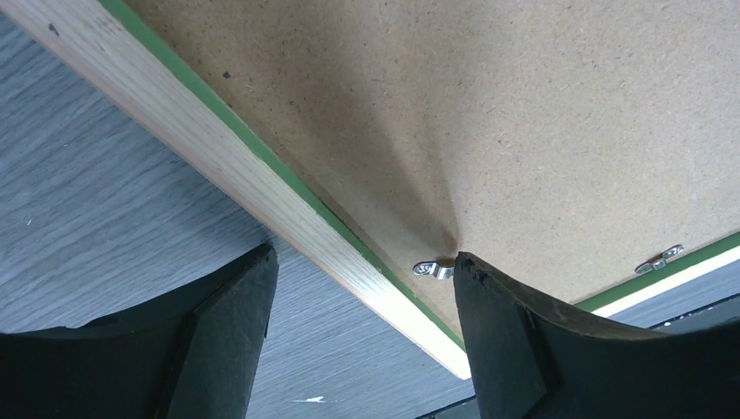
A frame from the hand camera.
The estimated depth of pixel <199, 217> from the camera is 13.2 cm.
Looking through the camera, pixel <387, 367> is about 23.9 cm away.
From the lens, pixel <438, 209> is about 14.7 cm away.
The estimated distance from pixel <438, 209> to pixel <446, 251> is 2.8 cm.
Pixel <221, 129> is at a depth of 10.1 cm.
